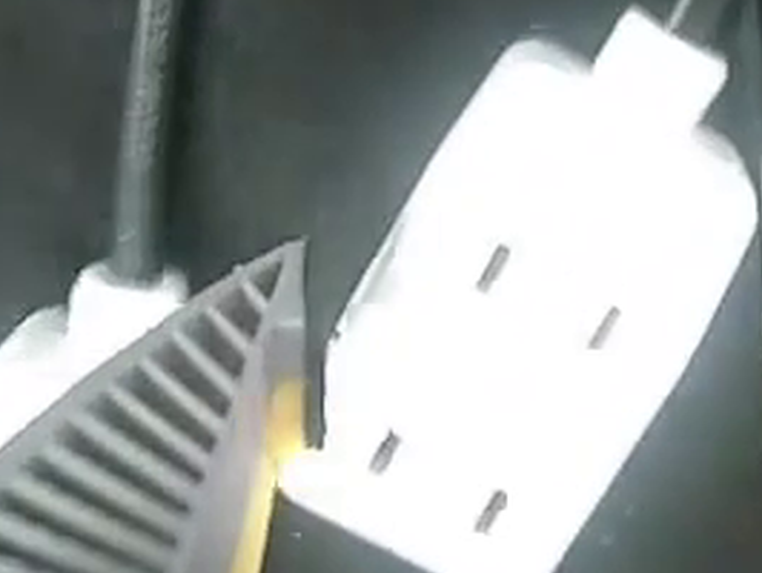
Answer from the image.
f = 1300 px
Determine the length of the white plug at [531, 307].
It's about 5.4 centimeters long.

Does a 5 centimeters opening suffice to grasp the white plug at [531, 307] across its width? Return a boolean.
True

